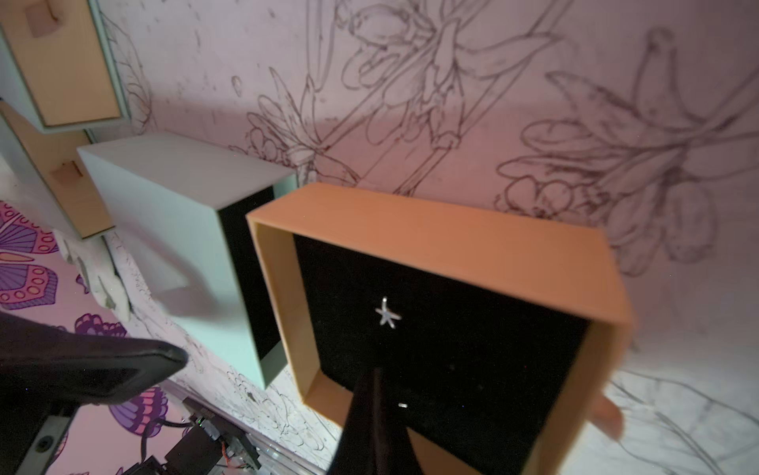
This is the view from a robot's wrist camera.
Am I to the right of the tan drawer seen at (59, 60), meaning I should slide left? Yes
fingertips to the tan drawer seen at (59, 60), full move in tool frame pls Using the gripper's own axes, the move from the fingertips to the tan drawer seen at (59, 60) is 14.4 cm to the left, 9.9 cm up and 7.7 cm forward.
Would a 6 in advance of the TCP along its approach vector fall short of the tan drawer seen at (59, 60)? No
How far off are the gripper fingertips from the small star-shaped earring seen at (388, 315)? The small star-shaped earring seen at (388, 315) is 2.8 cm away.
